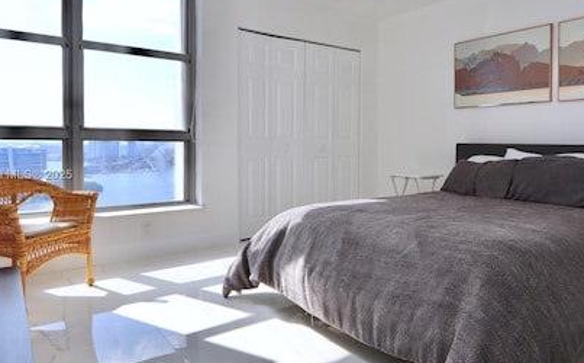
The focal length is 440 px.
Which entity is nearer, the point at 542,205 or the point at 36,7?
the point at 542,205

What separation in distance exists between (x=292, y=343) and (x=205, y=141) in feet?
7.69

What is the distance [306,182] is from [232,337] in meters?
2.63

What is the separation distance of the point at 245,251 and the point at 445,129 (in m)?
2.57

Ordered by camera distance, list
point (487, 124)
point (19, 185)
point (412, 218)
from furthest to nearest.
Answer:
point (487, 124)
point (19, 185)
point (412, 218)

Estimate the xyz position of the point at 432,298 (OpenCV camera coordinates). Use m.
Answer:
(0.56, 0.46, 1.69)

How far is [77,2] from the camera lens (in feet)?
11.7

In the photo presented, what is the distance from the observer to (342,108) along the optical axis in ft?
16.3

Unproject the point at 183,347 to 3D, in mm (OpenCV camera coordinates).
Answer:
(-502, 788, 2214)

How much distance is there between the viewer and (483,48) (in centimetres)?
392

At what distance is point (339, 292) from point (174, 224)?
229cm

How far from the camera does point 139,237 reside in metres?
3.86

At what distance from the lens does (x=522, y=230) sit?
6.37ft

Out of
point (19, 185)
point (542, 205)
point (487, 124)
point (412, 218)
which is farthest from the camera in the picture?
point (487, 124)

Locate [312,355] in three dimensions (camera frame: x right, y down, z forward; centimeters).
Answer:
(10, 80, 208)

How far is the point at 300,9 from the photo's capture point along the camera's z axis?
14.9 ft

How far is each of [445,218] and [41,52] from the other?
3113 millimetres

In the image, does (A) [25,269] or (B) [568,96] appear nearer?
(A) [25,269]

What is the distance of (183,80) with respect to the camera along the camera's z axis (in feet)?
13.5

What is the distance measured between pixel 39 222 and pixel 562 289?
10.3 feet

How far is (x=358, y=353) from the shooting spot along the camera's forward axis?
2071 mm

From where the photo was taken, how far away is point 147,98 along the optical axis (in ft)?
13.0

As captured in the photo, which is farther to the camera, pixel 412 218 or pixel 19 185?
pixel 19 185
